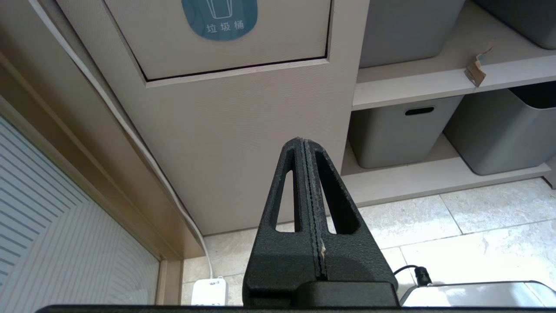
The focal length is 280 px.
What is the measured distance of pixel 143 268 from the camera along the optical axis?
2.145ft

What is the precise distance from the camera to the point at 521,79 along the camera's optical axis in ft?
1.942

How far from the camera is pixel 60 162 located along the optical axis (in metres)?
0.434

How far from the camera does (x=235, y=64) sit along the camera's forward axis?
1.504 ft

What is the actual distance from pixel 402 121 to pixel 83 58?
72.9cm

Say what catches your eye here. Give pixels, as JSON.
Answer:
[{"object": "white cable", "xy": [130, 130]}]

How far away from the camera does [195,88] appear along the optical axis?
464 mm

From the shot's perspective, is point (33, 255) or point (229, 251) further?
point (229, 251)

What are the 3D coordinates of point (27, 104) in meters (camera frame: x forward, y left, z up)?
(0.373, 0.337, 0.075)

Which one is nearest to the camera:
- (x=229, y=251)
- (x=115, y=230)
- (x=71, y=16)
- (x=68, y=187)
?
(x=71, y=16)

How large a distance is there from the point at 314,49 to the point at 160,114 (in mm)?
288

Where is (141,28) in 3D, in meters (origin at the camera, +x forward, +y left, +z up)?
(0.386, 0.189, 0.182)

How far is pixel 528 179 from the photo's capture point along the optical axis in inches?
36.97

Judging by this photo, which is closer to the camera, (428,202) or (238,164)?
(238,164)

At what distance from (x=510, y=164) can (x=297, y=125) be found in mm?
759

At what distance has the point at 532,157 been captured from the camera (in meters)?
0.855

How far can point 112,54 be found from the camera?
39.9 centimetres

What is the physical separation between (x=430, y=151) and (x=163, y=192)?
880mm
